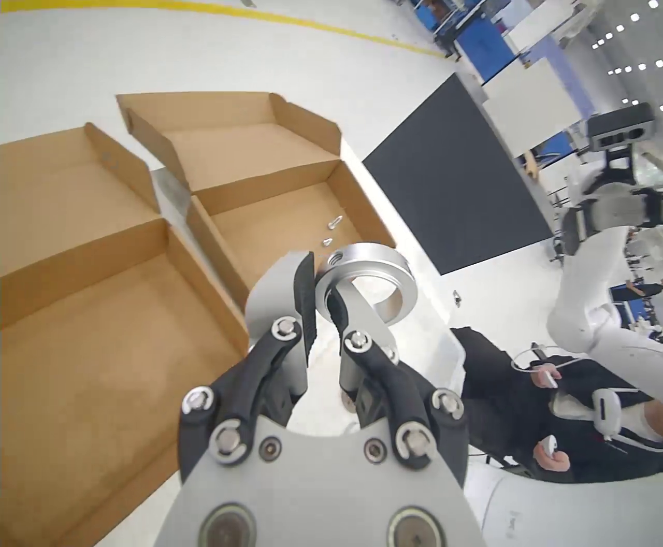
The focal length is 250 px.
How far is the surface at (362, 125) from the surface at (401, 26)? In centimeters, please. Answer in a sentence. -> It's about 347.4 cm.
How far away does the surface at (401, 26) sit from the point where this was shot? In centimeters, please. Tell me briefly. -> Roughly 393.1 cm.
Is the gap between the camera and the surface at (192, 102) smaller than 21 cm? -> no
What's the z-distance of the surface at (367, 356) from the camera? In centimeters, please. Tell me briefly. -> 8.2 cm from the camera.
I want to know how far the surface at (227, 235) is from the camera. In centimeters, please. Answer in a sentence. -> It's 38.5 cm away.
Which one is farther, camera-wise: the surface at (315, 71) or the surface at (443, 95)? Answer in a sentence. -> It's the surface at (315, 71).
